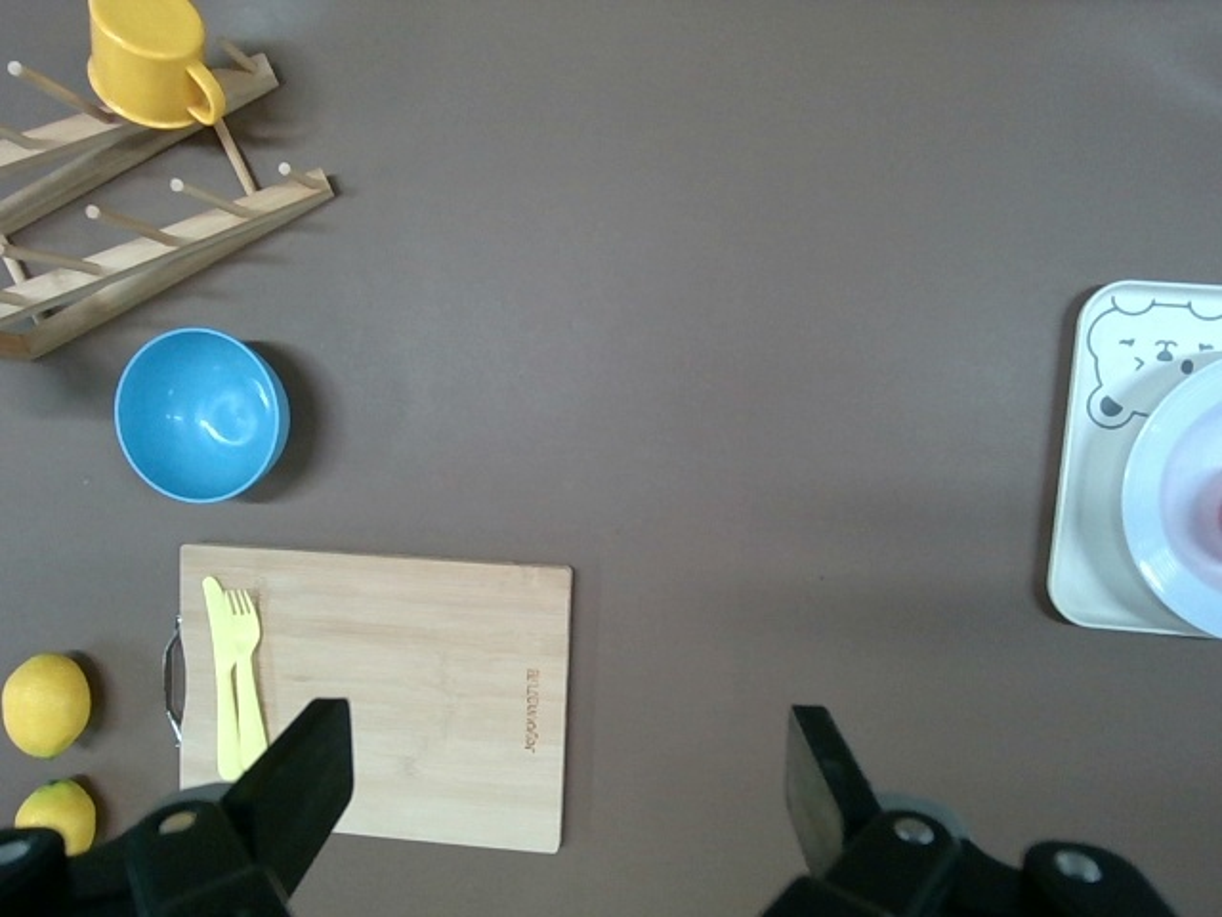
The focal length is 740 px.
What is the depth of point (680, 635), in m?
0.602
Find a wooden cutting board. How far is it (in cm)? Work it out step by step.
Location: (411, 688)
Edge pixels: (187, 687), (566, 710)
Size in pixels = √((566 − 187)² + (710 − 687)²) = 380 px
Physical size ≈ 32.4 cm
Depth = focal length × physical size ÷ size in pixels = 740 × 32.4 ÷ 380 = 63.1 cm
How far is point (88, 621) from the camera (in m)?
0.640
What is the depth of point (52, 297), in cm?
55.4
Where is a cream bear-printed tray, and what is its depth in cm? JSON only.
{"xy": [1093, 478], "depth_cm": 56.7}
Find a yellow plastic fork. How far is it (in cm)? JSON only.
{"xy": [245, 650], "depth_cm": 61.2}
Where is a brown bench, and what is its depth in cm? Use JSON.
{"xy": [688, 287], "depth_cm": 58.6}
